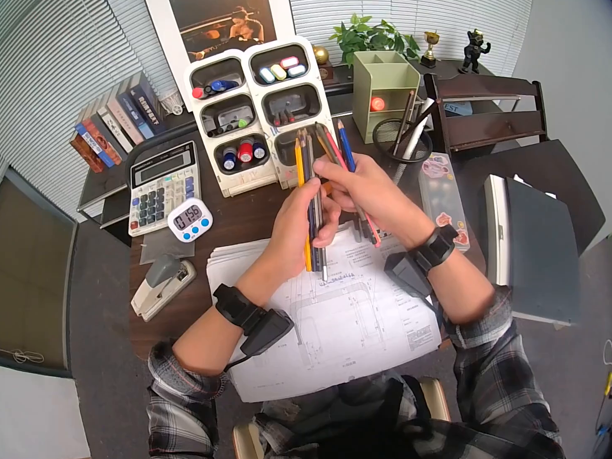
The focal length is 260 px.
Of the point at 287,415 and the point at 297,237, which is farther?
the point at 287,415

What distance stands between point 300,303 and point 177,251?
213 mm

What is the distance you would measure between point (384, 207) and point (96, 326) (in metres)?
1.546

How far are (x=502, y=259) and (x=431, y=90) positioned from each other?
1.361 feet

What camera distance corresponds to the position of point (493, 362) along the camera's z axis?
0.219 m

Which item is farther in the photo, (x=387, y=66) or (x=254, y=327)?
(x=387, y=66)

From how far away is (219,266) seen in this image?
1.120ft

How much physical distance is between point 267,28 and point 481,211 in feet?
2.977

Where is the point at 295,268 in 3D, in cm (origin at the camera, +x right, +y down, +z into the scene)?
(-1.2, 4.6, 30.1)

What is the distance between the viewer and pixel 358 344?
30.2 cm

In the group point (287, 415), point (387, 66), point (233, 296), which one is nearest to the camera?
point (233, 296)

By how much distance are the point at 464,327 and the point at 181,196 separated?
475 millimetres

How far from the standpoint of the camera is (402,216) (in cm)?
27.9

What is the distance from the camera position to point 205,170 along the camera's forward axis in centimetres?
44.2

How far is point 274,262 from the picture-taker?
0.932 feet

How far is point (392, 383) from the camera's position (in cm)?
44.4

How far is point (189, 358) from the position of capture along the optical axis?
250 mm

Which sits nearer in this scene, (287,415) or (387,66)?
(387,66)

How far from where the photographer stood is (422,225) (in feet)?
0.915

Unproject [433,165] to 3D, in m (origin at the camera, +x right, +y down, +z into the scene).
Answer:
(0.215, -0.106, 0.382)

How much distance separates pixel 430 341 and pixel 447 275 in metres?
0.099

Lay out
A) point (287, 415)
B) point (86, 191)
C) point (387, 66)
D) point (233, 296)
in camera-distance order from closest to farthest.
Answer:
point (233, 296)
point (387, 66)
point (287, 415)
point (86, 191)

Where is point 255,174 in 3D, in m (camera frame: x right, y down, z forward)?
(-0.079, -0.087, 0.395)
